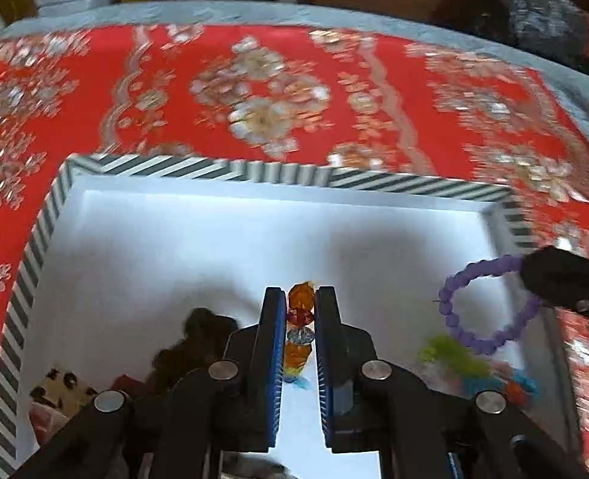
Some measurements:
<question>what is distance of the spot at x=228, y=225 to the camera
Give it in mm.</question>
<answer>241 mm</answer>
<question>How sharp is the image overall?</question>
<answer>Fairly soft and slightly blurry.</answer>
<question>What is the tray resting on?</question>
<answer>The tray is resting on a red cloth with a floral pattern.</answer>
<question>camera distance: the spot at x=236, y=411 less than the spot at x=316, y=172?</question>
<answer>yes</answer>
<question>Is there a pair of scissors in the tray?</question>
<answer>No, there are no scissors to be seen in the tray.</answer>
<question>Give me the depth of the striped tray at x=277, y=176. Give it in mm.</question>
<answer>237 mm</answer>
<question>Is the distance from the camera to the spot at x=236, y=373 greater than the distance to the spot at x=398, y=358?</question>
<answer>no</answer>
